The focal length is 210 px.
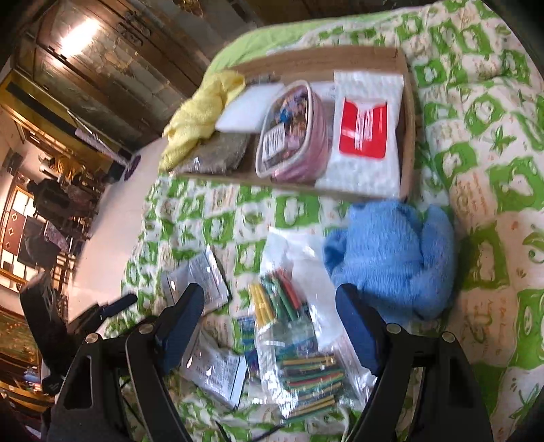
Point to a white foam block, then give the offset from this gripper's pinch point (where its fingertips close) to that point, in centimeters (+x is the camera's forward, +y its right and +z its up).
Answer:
[248, 109], offset (8.3, -2.6, 17.5)

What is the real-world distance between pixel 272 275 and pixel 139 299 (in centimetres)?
22.0

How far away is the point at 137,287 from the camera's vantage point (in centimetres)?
26.5

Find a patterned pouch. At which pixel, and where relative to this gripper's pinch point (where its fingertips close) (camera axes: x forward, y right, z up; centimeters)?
(292, 133), offset (3.5, 1.8, 11.8)

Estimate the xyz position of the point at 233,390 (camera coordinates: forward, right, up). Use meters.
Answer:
(0.154, -0.035, -0.153)

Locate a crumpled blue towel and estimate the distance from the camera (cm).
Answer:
[391, 258], 9.6 cm

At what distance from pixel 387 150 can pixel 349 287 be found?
11.5 cm

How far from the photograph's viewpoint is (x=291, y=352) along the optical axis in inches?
5.53

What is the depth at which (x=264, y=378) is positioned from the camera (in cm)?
13.6

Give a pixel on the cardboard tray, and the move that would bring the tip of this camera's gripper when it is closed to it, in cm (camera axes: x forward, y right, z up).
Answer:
[272, 180], offset (4.7, 0.1, 7.8)

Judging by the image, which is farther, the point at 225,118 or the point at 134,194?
the point at 134,194

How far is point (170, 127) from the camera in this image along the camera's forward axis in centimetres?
23.3

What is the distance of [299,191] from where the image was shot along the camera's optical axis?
180mm

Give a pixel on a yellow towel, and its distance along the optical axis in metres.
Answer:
(201, 116), 0.229 metres

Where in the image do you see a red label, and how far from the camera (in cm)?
[364,136], 14.7 cm

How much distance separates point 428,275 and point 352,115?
0.457 feet

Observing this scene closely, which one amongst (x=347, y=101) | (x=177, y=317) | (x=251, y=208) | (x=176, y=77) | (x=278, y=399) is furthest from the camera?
(x=176, y=77)

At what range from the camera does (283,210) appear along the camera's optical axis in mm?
197

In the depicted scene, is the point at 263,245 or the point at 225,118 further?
the point at 225,118

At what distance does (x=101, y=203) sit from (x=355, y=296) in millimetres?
3128

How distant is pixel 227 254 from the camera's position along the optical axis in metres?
0.218

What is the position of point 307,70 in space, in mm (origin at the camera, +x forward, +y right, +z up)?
(232, 53, 227)

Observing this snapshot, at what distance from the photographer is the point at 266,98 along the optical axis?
0.674ft
